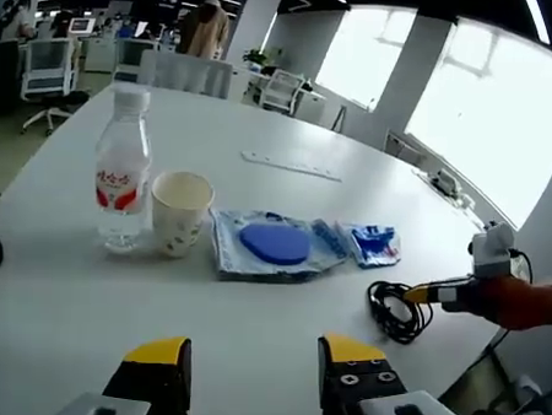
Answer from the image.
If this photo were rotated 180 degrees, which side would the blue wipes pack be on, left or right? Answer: left
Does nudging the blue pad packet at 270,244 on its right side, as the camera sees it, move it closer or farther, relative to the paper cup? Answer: closer
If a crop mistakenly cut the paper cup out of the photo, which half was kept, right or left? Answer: right
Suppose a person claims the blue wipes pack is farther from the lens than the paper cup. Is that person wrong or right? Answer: right
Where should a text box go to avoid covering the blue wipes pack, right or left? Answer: left
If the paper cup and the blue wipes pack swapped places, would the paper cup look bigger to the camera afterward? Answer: no
